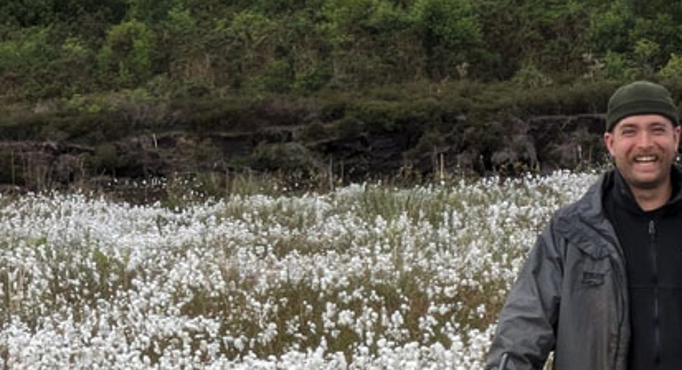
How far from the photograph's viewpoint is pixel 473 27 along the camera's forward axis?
30.4 meters

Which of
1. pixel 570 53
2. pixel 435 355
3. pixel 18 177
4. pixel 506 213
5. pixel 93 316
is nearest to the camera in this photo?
pixel 435 355

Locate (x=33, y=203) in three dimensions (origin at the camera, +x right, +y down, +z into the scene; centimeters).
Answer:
(-452, 29, 1849)

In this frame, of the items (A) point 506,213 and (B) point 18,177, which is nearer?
(A) point 506,213

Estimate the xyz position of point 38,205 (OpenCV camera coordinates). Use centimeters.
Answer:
(-435, 31, 1807)

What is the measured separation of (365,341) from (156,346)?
5.06 feet

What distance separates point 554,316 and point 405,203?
38.9ft

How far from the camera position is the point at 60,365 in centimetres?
864

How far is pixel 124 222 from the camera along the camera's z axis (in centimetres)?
1653

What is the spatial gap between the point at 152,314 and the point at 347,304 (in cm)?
162

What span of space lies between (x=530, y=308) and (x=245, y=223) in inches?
450

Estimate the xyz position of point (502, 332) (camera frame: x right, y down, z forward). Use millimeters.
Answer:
(532, 485, 4006)

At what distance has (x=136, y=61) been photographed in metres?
32.4

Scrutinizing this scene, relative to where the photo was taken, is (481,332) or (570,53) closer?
(481,332)

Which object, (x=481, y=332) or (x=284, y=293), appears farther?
(x=284, y=293)

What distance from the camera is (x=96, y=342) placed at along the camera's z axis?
9.08 metres

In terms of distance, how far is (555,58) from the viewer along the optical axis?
98.8 feet

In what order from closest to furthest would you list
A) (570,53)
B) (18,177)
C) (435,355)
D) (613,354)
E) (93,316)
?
1. (613,354)
2. (435,355)
3. (93,316)
4. (18,177)
5. (570,53)

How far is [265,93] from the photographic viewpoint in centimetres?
2606

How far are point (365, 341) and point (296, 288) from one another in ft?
6.37

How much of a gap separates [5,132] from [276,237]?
10.9 metres

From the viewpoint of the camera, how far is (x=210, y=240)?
13962 mm

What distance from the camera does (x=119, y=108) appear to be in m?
23.6
